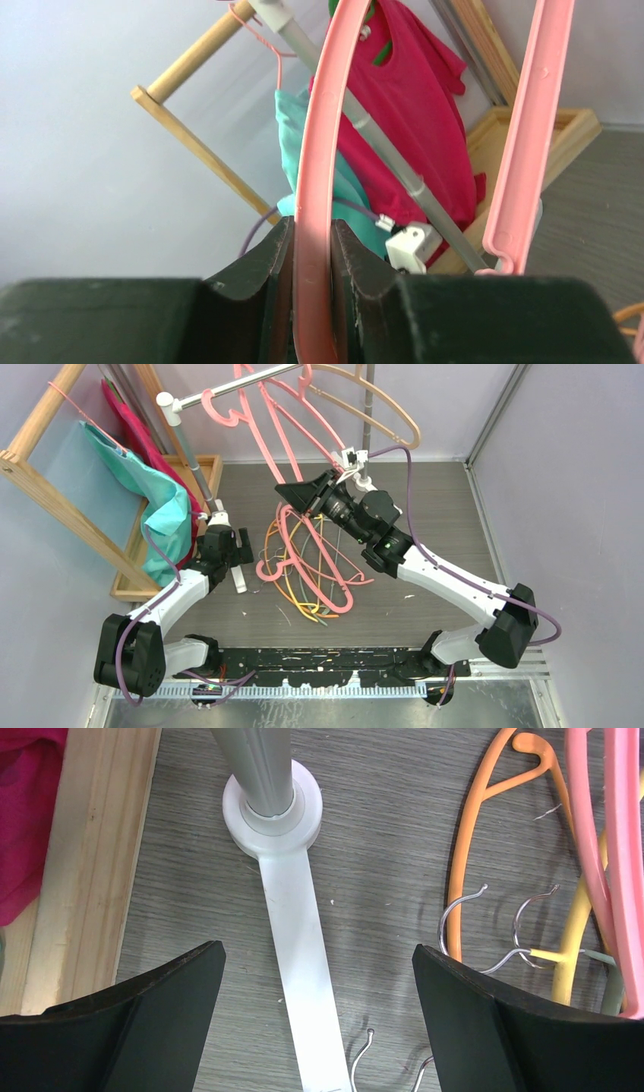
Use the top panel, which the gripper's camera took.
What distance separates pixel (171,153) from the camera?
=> It's roughly 62.2 cm from the lens.
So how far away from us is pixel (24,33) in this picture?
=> The camera is 51.4 cm from pixel (24,33).
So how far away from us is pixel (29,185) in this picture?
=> The depth is 56.7 cm.
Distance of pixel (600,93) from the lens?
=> I'd estimate 57.7 cm.
